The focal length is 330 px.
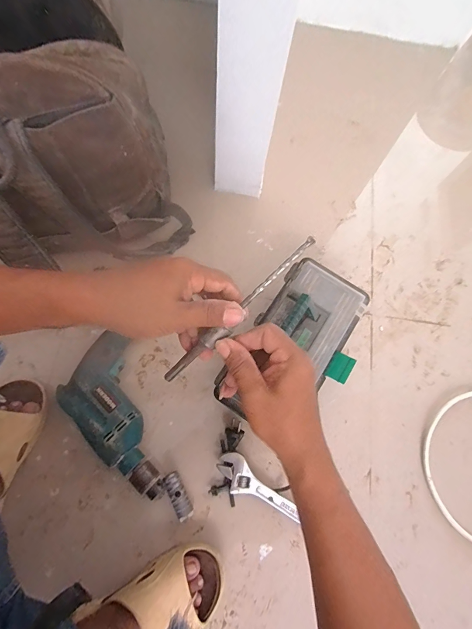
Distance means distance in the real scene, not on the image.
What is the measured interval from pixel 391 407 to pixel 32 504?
0.640 meters

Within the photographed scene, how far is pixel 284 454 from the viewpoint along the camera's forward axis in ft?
0.912

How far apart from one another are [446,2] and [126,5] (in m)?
0.843

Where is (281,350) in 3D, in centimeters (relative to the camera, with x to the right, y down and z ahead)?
(4.0, 3.2, 29.3)

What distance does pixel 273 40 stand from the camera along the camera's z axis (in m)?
0.479

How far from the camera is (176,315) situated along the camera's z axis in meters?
0.273

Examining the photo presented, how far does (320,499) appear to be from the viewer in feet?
0.873

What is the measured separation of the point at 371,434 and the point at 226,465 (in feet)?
0.889

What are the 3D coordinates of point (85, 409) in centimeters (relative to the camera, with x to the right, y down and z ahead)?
(-24.2, 15.2, 53.8)

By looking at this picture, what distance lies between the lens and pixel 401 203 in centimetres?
76.9

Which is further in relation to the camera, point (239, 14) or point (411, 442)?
point (411, 442)

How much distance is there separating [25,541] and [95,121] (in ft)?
2.027

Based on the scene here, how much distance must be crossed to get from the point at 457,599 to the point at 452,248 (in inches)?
25.62

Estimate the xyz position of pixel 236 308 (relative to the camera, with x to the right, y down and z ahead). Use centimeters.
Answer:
(0.0, -0.5, 29.4)

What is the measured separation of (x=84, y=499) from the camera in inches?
21.87

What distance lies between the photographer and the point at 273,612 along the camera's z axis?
526 mm

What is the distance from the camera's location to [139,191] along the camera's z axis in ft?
1.876

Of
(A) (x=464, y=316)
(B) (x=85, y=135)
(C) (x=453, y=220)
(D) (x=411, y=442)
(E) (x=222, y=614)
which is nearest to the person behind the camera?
(B) (x=85, y=135)

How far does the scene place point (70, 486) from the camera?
0.559m

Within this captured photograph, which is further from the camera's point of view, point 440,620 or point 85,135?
point 440,620

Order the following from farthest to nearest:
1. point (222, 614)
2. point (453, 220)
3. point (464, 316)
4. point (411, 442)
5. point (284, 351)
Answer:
point (453, 220) → point (464, 316) → point (411, 442) → point (222, 614) → point (284, 351)

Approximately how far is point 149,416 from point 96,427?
9.7 cm

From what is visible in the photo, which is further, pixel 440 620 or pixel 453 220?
pixel 453 220
